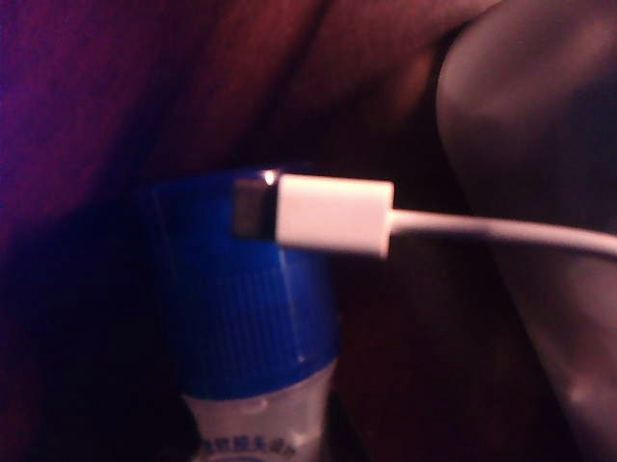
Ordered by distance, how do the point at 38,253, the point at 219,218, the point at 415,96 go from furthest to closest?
the point at 415,96
the point at 38,253
the point at 219,218

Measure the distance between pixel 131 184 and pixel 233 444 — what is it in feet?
0.209

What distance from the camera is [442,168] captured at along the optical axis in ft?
0.423

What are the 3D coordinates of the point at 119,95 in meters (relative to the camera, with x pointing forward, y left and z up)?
(0.104, 0.046, 0.032)

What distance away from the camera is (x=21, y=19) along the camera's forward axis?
9.8 centimetres

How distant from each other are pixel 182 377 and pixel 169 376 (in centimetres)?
3.2

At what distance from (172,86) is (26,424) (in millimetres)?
89

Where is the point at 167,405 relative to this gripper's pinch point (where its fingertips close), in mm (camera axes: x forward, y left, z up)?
(18, 29, -8)

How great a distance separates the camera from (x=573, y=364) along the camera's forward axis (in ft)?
0.421

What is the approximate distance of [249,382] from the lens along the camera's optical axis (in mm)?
80

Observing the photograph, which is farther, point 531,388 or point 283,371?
point 531,388

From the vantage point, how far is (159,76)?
106 millimetres

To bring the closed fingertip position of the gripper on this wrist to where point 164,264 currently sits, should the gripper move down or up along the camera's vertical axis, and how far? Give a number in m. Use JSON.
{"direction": "up", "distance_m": 0.031}

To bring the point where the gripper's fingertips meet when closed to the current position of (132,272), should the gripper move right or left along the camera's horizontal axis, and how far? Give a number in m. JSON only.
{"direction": "left", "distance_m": 0.036}

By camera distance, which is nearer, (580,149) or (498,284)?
(580,149)

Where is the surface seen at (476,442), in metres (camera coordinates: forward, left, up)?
(0.141, -0.052, -0.068)

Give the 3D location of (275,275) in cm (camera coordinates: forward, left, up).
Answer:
(8.2, 0.7, -0.9)

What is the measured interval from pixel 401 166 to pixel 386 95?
0.020m

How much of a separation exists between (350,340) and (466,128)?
6.7 centimetres

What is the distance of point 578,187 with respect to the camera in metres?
0.092

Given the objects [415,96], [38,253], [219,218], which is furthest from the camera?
[415,96]

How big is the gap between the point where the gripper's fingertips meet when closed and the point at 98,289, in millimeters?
50

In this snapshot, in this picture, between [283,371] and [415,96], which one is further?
[415,96]

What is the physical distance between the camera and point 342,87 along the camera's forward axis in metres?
0.119

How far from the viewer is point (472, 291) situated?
0.136 m

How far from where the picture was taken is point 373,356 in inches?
5.06
